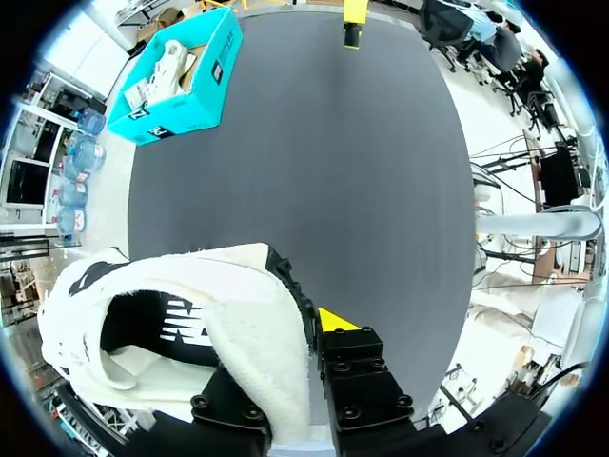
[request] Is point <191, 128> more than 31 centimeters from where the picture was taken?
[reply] yep
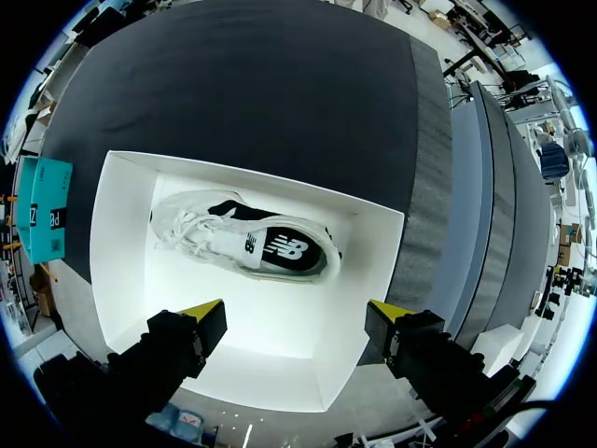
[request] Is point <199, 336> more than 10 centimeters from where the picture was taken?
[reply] nope
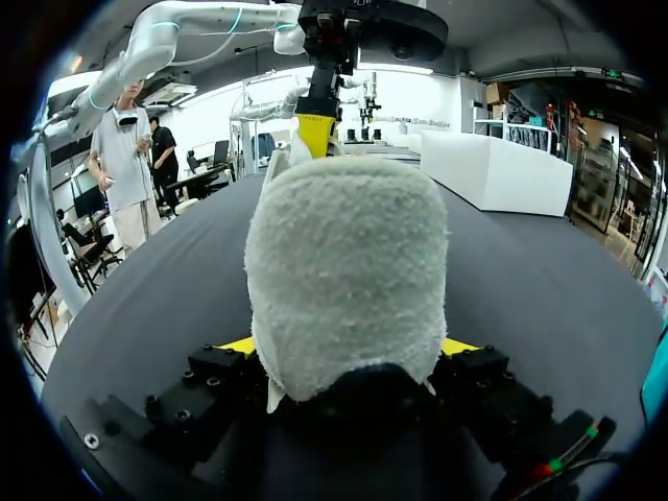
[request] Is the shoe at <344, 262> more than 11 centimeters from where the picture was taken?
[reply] nope
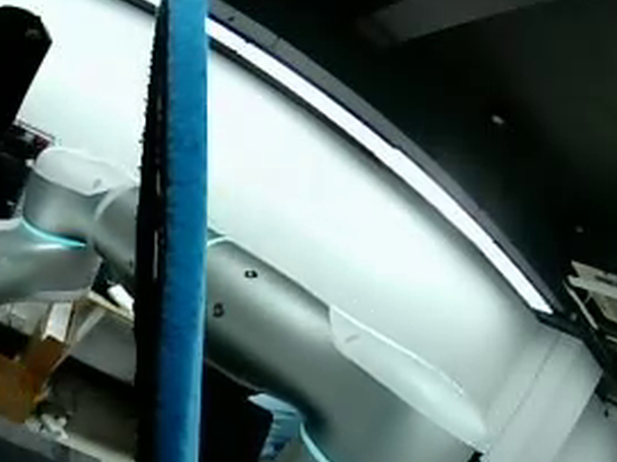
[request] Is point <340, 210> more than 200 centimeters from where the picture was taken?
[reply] yep
